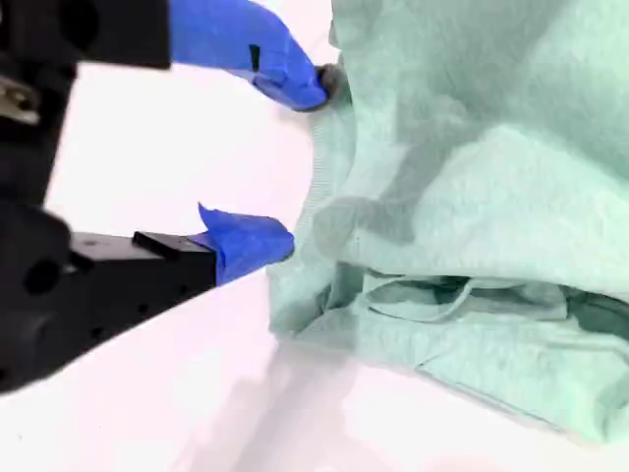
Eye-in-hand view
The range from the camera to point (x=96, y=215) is 13.8 inches.
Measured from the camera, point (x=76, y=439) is 11.6 inches away.
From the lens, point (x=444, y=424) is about 6.7 inches away.
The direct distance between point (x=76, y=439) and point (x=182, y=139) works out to 9.4 inches.
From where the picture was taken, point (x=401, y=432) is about 7.0 inches away.
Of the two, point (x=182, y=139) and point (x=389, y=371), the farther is point (x=182, y=139).
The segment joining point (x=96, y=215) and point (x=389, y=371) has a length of 11.2 inches.
